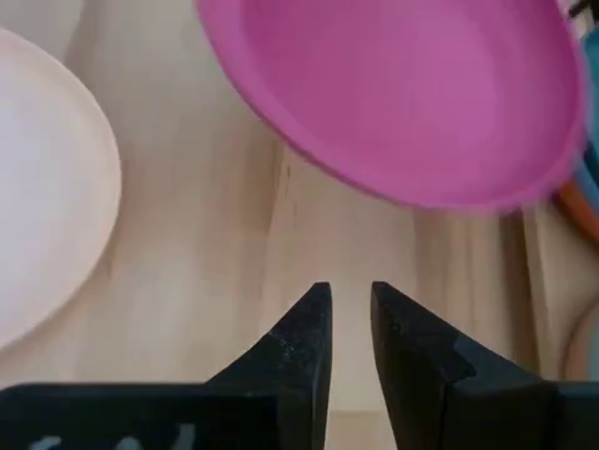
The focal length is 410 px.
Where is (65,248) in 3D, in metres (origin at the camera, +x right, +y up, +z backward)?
(-0.123, -0.012, -0.218)

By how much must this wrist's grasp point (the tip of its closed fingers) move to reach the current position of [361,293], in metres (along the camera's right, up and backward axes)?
(0.027, -0.028, -0.169)

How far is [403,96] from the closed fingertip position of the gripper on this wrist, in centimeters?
14.5

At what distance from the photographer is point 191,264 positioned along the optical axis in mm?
247

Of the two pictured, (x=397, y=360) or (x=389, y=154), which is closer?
(x=397, y=360)

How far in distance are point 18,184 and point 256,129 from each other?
144 mm

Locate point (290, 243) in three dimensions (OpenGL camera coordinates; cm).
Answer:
(-0.6, -1.2, -27.0)

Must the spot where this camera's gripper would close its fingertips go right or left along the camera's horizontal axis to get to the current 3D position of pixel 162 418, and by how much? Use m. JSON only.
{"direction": "left", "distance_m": 0.028}

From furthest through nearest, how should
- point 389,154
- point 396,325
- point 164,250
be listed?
1. point 164,250
2. point 389,154
3. point 396,325

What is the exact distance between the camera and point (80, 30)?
0.261 metres

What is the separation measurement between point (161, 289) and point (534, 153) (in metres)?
0.221

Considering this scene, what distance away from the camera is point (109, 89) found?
0.845 feet

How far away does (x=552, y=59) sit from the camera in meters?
0.230

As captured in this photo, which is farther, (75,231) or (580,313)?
(580,313)

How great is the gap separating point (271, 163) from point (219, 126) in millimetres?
42

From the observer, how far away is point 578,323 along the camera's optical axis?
0.841 ft

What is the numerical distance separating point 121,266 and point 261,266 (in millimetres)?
81

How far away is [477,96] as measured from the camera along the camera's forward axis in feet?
0.748

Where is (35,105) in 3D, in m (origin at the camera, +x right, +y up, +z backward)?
(-0.148, 0.067, -0.234)

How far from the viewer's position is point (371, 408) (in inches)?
10.19

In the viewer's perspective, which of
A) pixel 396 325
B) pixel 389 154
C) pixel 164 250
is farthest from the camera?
pixel 164 250

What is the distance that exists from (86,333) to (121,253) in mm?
46

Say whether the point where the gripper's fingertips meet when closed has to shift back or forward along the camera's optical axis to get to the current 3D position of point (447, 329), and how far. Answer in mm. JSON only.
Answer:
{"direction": "back", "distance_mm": 33}

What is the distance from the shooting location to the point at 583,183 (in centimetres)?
25.1

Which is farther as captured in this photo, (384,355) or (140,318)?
(140,318)

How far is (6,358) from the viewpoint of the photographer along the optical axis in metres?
0.204

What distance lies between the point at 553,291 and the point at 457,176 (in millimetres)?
131
